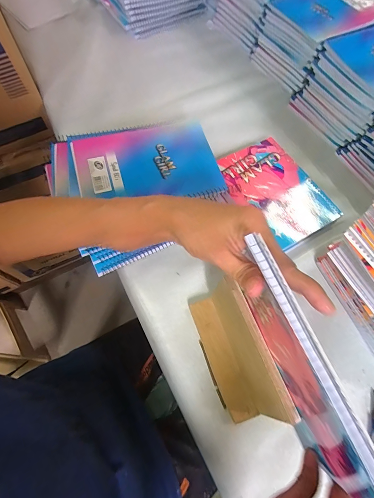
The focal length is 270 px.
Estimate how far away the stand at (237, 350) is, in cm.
32.6
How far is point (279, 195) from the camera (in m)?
0.468
